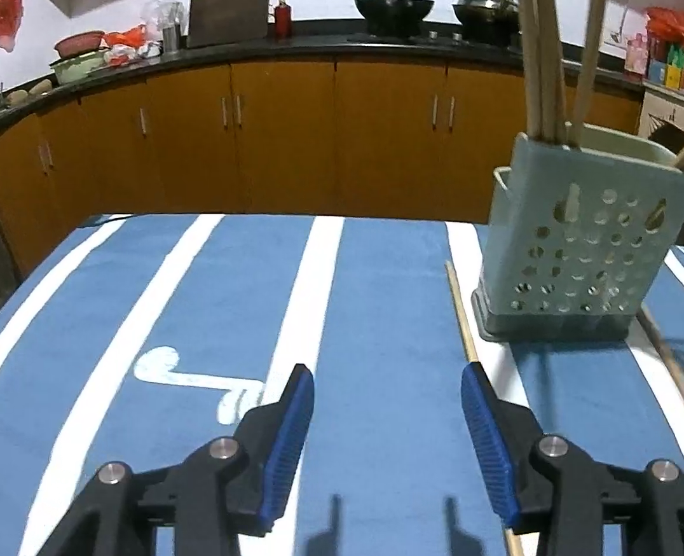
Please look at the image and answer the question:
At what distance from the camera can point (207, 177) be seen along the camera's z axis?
1507 millimetres

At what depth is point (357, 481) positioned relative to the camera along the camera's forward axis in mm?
181

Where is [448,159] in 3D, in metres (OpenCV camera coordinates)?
(0.389, -0.441, 1.370)

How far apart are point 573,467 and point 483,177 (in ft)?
4.849

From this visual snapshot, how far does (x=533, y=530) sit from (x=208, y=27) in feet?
6.902

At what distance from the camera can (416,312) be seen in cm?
28.6

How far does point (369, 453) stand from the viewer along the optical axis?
194 mm

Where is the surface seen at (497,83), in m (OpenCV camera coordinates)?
(0.525, -0.685, 1.165)

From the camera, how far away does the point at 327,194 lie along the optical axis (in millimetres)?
1512

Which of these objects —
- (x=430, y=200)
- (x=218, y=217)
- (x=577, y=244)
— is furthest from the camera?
(x=430, y=200)

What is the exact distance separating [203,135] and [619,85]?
5.298 feet

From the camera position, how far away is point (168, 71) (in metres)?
1.245

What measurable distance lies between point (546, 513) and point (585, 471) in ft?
0.041

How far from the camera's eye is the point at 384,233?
37.8 cm

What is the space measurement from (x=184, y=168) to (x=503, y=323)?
1.535 meters

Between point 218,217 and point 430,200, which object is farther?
point 430,200

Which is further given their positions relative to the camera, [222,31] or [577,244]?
[222,31]

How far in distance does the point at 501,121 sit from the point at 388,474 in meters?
1.371

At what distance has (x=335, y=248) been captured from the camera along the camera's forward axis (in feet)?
1.174

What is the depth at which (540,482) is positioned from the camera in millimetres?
65

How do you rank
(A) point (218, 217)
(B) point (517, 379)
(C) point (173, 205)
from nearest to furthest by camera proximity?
(B) point (517, 379)
(A) point (218, 217)
(C) point (173, 205)

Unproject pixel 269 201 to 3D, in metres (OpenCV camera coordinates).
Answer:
(-0.298, -0.308, 1.558)

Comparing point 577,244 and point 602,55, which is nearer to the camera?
point 577,244
